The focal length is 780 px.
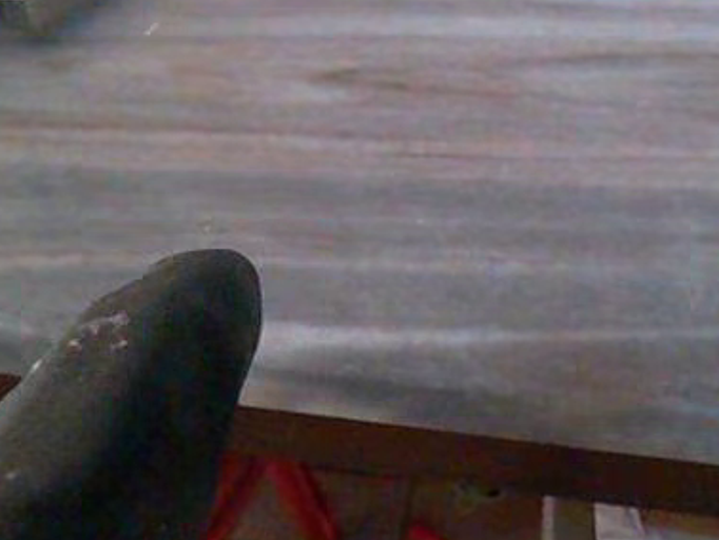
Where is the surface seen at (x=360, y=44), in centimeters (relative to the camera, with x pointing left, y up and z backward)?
(-0.1, 7.6, -26.1)

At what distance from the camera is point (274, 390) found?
155 millimetres

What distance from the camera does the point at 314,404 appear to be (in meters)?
0.15

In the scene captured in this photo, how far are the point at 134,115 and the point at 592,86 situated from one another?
0.14 m

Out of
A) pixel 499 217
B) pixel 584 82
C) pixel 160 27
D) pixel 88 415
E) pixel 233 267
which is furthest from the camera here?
pixel 160 27

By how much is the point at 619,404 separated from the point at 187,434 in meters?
0.09

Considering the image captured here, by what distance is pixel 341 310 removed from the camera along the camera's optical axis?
16.2 centimetres

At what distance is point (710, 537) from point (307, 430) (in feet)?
1.76

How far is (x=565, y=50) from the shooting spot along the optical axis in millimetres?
251

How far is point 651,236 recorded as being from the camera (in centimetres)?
17.4

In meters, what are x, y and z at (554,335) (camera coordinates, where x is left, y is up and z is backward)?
(-0.039, -0.013, -0.152)

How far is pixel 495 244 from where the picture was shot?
175 millimetres

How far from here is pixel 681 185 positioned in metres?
0.19

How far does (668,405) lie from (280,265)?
87 millimetres

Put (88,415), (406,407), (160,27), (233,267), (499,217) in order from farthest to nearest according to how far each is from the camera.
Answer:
(160,27) → (499,217) → (406,407) → (233,267) → (88,415)

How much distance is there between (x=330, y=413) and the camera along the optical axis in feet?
0.51

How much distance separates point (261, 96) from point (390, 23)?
0.07 m

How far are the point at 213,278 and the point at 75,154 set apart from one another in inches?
5.49

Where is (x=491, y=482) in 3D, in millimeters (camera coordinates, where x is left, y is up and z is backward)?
(-27, -43, -156)

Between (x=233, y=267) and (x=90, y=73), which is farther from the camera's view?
(x=90, y=73)

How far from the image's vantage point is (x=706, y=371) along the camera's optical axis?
0.466 feet

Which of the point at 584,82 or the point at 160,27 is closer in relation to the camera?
the point at 584,82
